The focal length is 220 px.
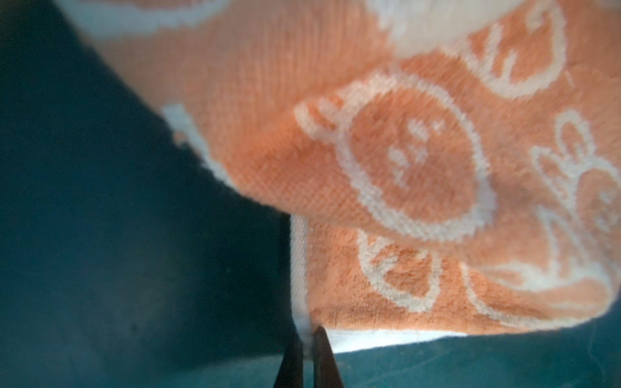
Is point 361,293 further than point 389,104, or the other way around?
point 361,293

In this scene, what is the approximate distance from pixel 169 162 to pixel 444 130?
9.1 centimetres

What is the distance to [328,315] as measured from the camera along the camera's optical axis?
0.291ft

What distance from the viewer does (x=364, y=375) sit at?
10.9 centimetres

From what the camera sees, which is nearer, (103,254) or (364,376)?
(103,254)

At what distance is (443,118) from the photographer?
7.2cm

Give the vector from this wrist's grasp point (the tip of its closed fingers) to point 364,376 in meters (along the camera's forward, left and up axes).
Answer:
(0.015, -0.029, -0.031)

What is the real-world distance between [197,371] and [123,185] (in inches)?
3.03

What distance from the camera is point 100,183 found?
0.07 meters

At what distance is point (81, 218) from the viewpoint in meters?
0.07

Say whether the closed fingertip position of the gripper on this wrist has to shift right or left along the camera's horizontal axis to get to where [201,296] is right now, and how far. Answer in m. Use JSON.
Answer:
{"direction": "left", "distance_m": 0.040}

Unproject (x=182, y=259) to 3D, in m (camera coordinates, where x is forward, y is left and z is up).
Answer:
(0.079, 0.046, -0.020)

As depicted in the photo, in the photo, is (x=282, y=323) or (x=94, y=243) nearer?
(x=94, y=243)

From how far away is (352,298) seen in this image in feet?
0.29

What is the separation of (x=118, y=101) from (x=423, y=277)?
0.12 m

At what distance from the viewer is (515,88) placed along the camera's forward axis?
0.259 feet

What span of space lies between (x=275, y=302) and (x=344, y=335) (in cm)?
3.3

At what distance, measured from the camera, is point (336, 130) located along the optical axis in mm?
67

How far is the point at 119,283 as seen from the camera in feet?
0.26

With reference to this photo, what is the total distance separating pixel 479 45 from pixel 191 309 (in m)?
0.14

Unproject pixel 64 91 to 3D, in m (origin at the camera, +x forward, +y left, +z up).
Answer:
(0.061, 0.069, 0.029)

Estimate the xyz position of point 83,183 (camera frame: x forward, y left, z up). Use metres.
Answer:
(0.068, 0.070, 0.005)

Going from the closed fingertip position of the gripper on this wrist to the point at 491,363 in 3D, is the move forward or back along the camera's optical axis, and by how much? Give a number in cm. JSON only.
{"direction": "forward", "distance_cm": 3.0}

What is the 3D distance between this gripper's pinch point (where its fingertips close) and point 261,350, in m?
0.02

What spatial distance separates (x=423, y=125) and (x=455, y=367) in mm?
127
